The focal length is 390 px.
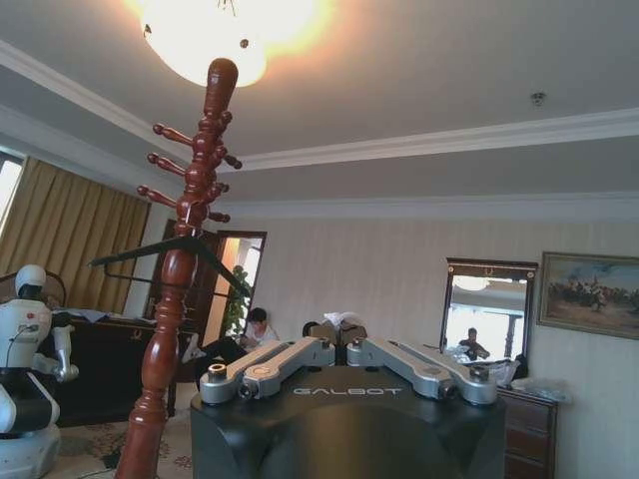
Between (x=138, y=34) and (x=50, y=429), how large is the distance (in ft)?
7.971

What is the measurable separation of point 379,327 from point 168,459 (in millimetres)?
2169

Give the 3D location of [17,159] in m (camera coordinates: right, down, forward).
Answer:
(-3.189, -0.900, 4.156)

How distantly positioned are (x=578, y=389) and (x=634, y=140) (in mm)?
1820

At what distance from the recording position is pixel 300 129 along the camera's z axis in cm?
330.1

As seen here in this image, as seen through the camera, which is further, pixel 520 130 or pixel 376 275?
pixel 376 275

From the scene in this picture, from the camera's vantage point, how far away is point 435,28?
6.407ft

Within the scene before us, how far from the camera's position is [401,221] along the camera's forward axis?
4082 millimetres

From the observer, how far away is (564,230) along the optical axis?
3.236m

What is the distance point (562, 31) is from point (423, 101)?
886mm

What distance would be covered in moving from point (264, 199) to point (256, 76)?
314.5cm

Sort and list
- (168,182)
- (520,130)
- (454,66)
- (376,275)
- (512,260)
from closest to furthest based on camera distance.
(454,66) → (520,130) → (512,260) → (376,275) → (168,182)

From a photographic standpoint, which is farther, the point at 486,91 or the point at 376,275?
the point at 376,275

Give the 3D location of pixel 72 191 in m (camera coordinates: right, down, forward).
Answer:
(-2.812, -0.602, 4.503)

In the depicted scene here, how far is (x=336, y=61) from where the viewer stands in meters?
2.343

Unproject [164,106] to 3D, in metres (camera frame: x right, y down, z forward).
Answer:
(-1.295, -1.178, 3.349)

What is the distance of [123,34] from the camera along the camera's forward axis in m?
2.472

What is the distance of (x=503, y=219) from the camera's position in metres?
3.526

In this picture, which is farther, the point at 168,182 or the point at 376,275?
the point at 168,182

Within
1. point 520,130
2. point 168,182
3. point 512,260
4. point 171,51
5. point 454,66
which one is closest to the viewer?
point 171,51

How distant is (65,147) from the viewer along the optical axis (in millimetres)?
4093

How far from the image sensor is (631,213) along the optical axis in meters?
3.012

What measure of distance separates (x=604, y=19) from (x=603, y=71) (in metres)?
0.380
